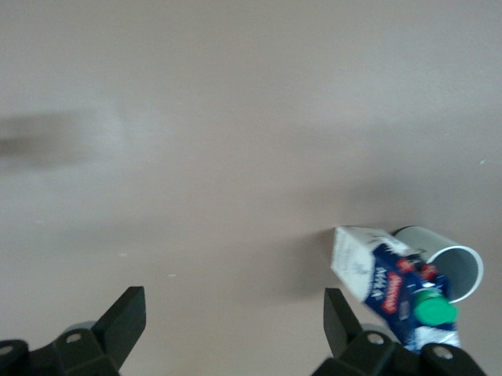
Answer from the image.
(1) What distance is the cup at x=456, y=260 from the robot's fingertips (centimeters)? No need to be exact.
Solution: 41 centimeters.
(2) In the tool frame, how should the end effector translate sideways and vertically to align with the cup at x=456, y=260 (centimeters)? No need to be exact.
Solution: 30 centimeters to the right; 6 centimeters down.
